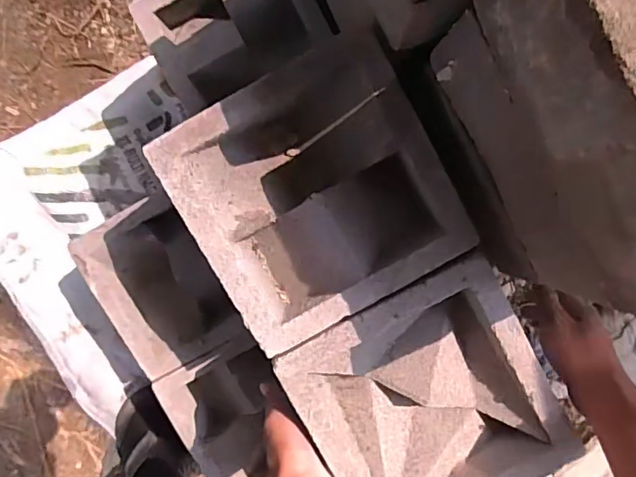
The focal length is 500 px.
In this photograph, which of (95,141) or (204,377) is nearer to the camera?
(204,377)

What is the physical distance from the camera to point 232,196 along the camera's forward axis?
16.22 inches

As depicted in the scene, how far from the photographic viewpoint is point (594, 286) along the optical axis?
0.30 metres

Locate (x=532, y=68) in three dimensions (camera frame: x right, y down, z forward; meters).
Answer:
(0.108, -0.085, 0.247)

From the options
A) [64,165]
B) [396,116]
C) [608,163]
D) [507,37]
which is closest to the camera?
[608,163]

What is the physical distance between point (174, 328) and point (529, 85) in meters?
0.51

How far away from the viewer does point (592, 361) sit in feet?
1.31

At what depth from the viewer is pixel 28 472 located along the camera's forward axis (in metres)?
0.86

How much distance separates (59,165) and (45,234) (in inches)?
4.61

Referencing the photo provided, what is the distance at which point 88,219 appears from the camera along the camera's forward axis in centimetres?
80.2

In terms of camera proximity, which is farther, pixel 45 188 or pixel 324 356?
pixel 45 188

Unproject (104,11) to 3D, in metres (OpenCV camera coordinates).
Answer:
(-0.338, -0.360, 0.802)

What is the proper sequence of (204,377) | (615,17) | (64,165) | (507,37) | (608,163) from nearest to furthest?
1. (615,17)
2. (608,163)
3. (507,37)
4. (204,377)
5. (64,165)

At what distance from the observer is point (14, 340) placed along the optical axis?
2.773ft

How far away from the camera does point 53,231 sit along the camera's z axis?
2.678ft

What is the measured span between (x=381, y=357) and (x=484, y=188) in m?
0.17

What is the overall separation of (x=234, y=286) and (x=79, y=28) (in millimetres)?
634

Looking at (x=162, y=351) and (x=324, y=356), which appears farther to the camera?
(x=162, y=351)

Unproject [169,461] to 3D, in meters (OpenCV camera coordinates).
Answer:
(-0.236, 0.355, 0.802)

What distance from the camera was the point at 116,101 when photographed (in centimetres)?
80.2

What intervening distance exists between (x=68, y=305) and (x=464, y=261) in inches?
26.72

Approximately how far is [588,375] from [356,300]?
195mm

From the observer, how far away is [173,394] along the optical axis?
63.8 centimetres
